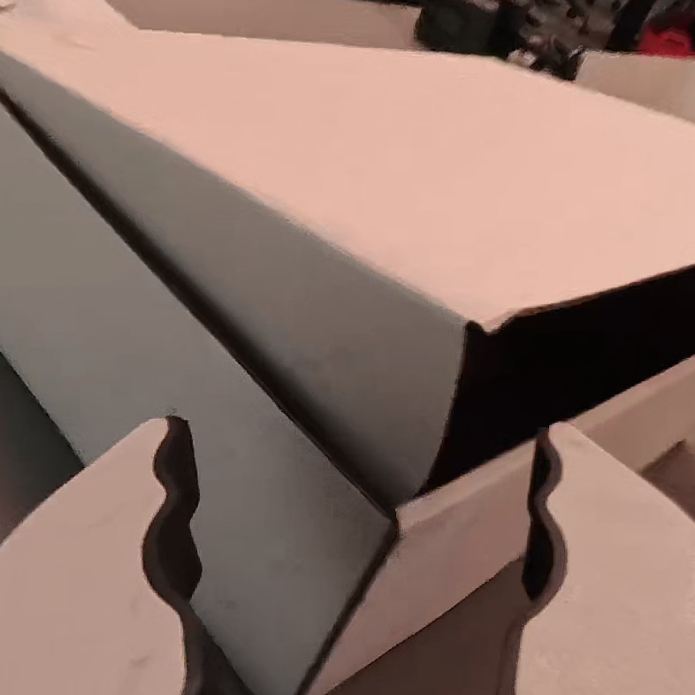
- How far does the camera sit from pixel 145,136?
A: 59 mm
B: 184 mm
C: 104 mm
- B
- I want to know how far pixel 145,136 is from pixel 355,568.
A: 66 mm
B: 200 mm
C: 115 mm
- C
- is the camera less than 310 mm away from pixel 296,631
A: Yes
B: No
- A
